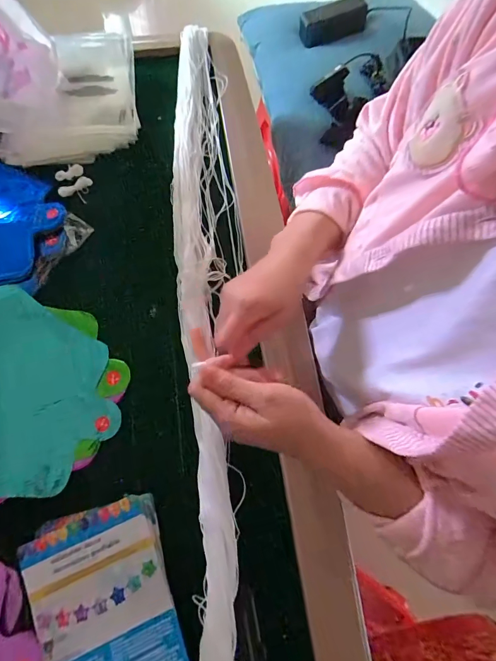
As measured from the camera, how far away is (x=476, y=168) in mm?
211

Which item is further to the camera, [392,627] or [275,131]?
[275,131]

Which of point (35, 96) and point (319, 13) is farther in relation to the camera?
point (319, 13)

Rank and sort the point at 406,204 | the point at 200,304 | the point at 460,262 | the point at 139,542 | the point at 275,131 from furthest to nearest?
the point at 275,131 > the point at 200,304 > the point at 139,542 > the point at 406,204 > the point at 460,262

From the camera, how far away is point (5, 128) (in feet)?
1.48

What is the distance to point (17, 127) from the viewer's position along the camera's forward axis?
448 millimetres

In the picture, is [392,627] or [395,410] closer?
[395,410]

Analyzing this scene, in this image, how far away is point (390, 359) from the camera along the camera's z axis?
1.004 ft

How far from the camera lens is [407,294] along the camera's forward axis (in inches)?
11.81

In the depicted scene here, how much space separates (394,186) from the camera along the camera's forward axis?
30.2 centimetres

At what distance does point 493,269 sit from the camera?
8.85 inches

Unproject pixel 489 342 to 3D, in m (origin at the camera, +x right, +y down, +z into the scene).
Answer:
(0.146, 0.004, 0.236)

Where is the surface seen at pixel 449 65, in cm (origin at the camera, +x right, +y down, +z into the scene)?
(14.1, -19.0, 24.7)

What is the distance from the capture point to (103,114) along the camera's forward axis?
0.48 m

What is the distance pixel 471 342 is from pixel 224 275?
274mm

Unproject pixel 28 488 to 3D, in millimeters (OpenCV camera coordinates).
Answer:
(-218, 151, 353)

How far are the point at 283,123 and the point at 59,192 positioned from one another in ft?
1.53

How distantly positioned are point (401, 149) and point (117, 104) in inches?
16.83

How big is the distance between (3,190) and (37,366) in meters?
0.25

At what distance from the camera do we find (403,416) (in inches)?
11.48

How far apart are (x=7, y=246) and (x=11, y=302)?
0.260 ft

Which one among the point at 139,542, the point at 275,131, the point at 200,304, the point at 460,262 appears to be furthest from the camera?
the point at 275,131

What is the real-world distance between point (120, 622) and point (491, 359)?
14.37 inches
